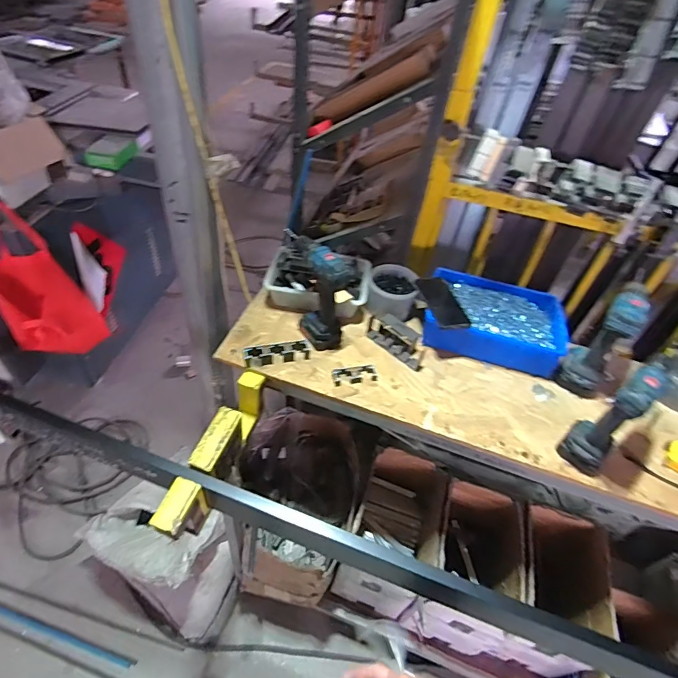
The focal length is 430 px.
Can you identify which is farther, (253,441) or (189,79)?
(253,441)

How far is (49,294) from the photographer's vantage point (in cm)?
125.1

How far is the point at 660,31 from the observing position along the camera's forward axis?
735 mm

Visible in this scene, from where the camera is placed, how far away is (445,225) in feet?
3.942

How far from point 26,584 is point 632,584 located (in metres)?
2.045

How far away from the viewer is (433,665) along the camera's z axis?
4.251 feet

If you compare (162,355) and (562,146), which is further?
(162,355)

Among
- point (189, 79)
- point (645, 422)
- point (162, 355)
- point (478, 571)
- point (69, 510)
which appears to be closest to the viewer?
point (189, 79)

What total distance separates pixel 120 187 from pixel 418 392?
3.885 ft

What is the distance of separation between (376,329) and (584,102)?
0.644 m

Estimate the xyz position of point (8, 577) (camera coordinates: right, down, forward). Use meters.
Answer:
(-1.065, 0.767, 1.336)

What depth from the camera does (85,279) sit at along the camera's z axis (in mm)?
1452

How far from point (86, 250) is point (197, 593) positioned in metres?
1.178

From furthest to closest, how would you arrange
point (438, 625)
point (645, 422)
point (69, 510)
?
point (69, 510)
point (438, 625)
point (645, 422)

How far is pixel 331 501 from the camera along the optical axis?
1338 millimetres

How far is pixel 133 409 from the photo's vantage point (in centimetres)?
200.9

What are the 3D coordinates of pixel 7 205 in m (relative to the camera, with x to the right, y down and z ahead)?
(-0.923, -0.370, 1.137)

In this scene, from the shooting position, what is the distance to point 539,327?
99.8 cm

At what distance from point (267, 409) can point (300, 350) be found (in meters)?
0.791

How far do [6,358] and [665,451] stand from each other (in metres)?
1.938

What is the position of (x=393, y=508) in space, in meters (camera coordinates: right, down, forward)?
(0.164, 0.521, 1.337)

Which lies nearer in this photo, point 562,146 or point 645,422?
point 645,422

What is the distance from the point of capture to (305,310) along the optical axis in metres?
1.007
